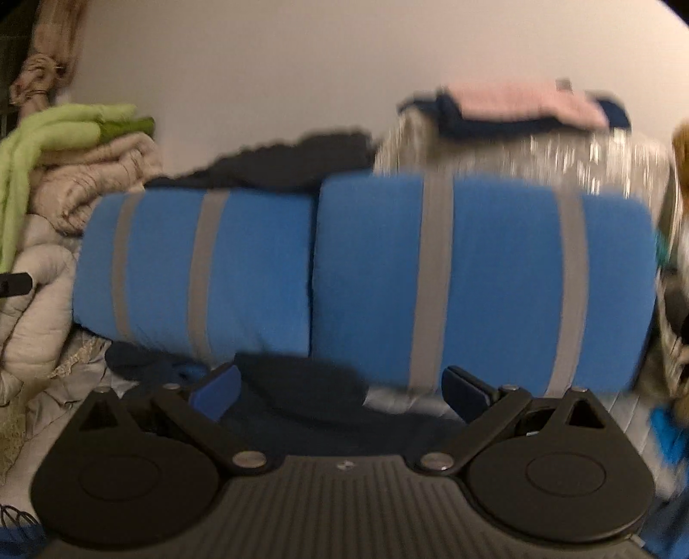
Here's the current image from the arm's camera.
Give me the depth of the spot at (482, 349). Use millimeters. about 432 mm
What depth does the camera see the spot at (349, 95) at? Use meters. about 0.700 m
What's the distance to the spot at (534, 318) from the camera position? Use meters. about 0.408 m
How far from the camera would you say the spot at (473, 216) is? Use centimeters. about 43.0 cm
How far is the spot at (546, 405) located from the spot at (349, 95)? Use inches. about 32.1 in
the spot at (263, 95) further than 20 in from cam yes
